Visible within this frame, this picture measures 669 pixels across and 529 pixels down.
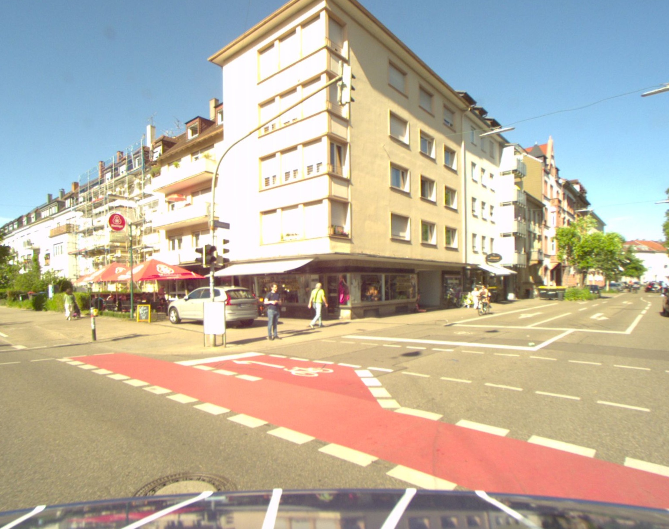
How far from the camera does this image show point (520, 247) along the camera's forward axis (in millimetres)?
40382

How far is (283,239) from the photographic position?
19.2 meters

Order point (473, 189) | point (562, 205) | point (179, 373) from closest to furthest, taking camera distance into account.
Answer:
point (179, 373) → point (473, 189) → point (562, 205)

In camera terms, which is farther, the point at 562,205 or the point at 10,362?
the point at 562,205

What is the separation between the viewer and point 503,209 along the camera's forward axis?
38.3 meters

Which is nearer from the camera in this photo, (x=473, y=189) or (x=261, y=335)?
(x=261, y=335)

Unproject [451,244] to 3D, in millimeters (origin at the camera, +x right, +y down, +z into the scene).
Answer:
(7899, -1339, 29412)

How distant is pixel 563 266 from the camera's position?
61451 mm

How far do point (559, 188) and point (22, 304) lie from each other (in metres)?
64.2

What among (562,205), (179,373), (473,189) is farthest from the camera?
(562,205)

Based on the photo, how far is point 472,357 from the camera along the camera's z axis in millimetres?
9538

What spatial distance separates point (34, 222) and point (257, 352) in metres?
54.5

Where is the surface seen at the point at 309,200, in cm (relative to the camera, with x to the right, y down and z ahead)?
(-134, -310, 1953)

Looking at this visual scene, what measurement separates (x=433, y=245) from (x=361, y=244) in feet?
27.2

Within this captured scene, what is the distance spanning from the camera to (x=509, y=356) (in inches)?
384

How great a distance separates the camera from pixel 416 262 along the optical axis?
2295 cm

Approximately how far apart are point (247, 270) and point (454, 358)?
1138cm

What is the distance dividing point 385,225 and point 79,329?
50.7 ft

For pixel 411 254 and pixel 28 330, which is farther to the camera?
pixel 411 254

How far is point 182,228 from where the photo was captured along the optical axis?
27.5 metres

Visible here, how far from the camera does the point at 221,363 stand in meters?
8.80

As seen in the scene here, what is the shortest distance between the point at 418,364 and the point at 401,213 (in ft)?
49.8

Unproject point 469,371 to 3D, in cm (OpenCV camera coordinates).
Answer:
(258, 213, 815)
